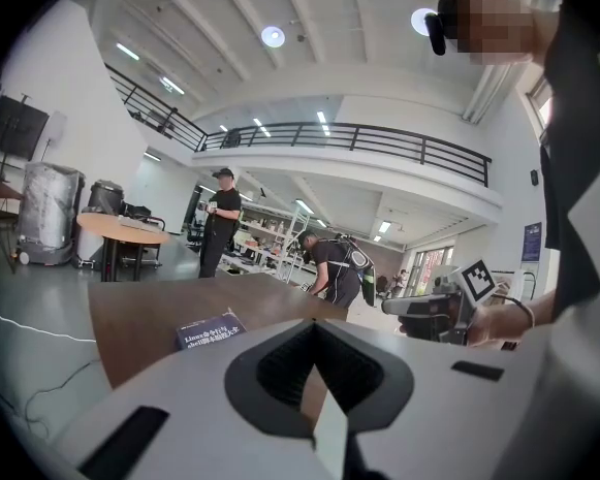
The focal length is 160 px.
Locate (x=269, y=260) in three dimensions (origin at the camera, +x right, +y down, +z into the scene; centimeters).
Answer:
(-69.1, 46.0, 343.3)

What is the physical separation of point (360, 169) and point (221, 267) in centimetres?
352.7

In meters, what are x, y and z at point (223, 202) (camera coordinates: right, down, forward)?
(-1.034, -0.498, 1.978)

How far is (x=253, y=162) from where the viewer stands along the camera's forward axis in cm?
312.7

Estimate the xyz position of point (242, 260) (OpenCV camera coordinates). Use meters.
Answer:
(-1.221, 0.435, 3.193)

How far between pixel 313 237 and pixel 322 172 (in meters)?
1.41

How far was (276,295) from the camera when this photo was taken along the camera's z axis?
961mm

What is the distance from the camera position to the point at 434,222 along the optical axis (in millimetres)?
2942

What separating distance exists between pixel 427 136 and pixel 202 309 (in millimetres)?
3609

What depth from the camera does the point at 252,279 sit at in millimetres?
1113

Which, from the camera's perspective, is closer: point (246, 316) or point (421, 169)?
point (246, 316)

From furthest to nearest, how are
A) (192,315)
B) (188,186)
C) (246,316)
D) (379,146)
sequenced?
(188,186) > (379,146) > (246,316) > (192,315)

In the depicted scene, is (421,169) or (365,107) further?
(365,107)

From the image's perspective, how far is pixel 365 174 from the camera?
2.19 meters

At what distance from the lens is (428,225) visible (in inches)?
127.70

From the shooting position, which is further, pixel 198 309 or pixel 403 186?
pixel 403 186

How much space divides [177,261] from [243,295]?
112.77 inches

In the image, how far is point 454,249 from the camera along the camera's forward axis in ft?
8.11

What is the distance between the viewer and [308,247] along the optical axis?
1.60 m

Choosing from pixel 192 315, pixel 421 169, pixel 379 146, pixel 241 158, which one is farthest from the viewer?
pixel 241 158

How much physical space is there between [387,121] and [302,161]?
1.95m

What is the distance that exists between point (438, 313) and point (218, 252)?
2306 mm

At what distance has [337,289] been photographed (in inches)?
56.05
